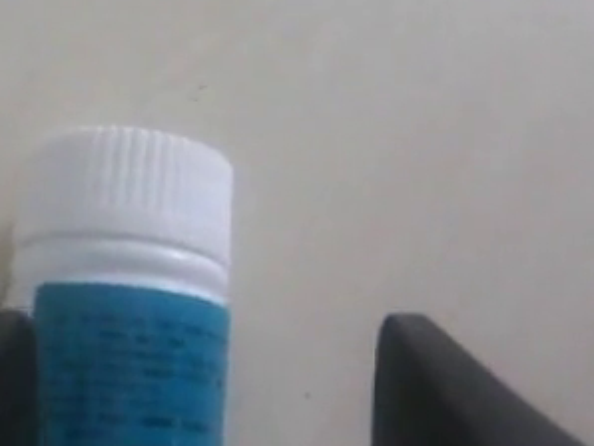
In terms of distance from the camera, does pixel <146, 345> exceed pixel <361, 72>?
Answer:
Nope.
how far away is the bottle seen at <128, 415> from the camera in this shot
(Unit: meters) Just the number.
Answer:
0.135
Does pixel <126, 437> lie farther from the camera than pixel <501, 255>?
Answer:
Nope.
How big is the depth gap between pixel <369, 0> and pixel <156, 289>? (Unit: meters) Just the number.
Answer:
0.067
